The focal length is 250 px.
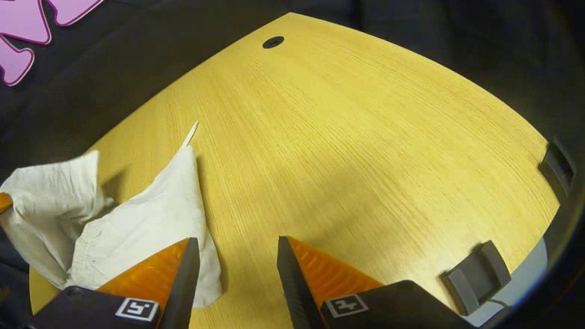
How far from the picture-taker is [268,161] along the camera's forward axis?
324 mm

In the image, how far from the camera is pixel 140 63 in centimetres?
48.7

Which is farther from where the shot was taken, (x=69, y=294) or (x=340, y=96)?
(x=340, y=96)

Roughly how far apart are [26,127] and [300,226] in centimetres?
76.4

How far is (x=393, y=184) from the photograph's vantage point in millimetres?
241

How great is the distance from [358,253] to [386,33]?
0.66m

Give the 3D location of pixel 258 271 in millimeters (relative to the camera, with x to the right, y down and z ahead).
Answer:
(-29, 133, 237)

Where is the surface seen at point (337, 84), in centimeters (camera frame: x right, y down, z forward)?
(7.6, -13.9, 36.0)

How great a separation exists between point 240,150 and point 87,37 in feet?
1.63

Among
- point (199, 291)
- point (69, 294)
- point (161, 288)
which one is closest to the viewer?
point (69, 294)

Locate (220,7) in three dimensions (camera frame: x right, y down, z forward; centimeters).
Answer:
(-16.6, -47.8, 49.2)

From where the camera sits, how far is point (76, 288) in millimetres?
53

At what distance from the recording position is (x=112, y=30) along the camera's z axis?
36.2 centimetres

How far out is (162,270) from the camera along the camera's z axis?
3.82 inches

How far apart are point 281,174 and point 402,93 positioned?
20.9 cm

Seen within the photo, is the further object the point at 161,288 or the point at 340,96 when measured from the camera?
the point at 340,96

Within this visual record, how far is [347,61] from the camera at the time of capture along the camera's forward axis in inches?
15.00

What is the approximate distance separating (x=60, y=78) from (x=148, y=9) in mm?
313

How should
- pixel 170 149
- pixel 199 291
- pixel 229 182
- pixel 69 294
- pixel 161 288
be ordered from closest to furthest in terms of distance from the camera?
pixel 69 294 < pixel 161 288 < pixel 199 291 < pixel 229 182 < pixel 170 149

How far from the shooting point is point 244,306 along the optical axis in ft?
0.70

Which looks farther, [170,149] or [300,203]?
[170,149]

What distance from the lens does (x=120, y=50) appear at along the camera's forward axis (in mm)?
418

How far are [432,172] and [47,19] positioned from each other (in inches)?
30.24
